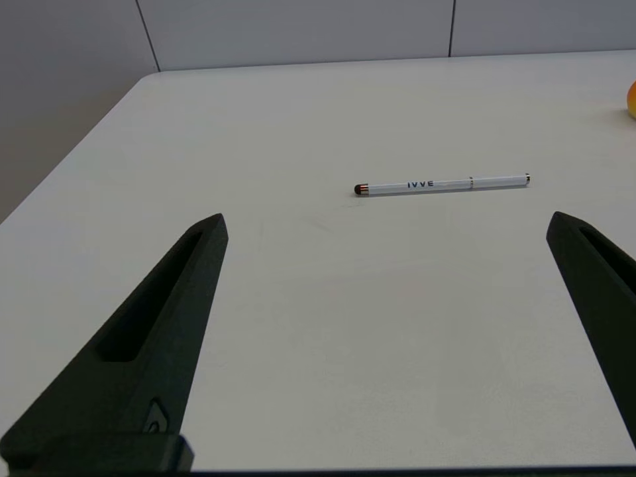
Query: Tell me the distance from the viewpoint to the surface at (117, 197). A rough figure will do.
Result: 38 centimeters.
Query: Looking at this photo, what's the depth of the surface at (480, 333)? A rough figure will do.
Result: 23 centimeters.
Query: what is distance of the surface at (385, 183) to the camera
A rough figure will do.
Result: 35 centimeters.
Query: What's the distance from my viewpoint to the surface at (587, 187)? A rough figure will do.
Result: 32 centimeters.
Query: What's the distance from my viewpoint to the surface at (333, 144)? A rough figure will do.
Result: 42 centimeters.
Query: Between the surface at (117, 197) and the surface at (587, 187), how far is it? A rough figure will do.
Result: 39 centimeters.
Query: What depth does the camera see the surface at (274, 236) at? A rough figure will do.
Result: 31 centimeters.
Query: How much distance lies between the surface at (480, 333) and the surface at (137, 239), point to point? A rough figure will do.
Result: 25 centimeters.
